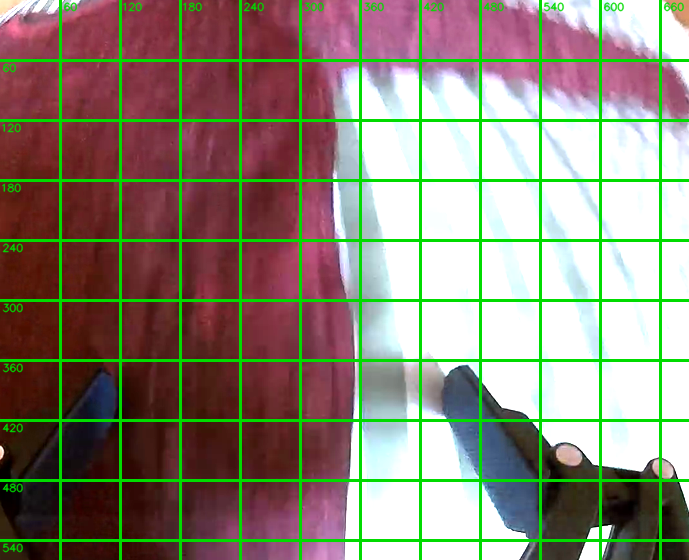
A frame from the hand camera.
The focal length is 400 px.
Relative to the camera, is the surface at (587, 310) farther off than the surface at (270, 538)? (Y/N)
Y.
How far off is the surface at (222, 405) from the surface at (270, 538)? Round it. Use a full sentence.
Taking depth into account, the surface at (270, 538) and the surface at (222, 405) are 4 cm apart.
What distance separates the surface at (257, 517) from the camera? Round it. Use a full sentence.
The distance from the camera to the surface at (257, 517) comes out to 9 cm.
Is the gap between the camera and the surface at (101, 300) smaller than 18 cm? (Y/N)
Y.
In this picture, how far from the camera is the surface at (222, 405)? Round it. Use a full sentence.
The range from the camera to the surface at (222, 405) is 11 cm.
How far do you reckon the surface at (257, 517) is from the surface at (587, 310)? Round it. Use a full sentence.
A string stretched from the surface at (257, 517) to the surface at (587, 310) would measure 14 cm.
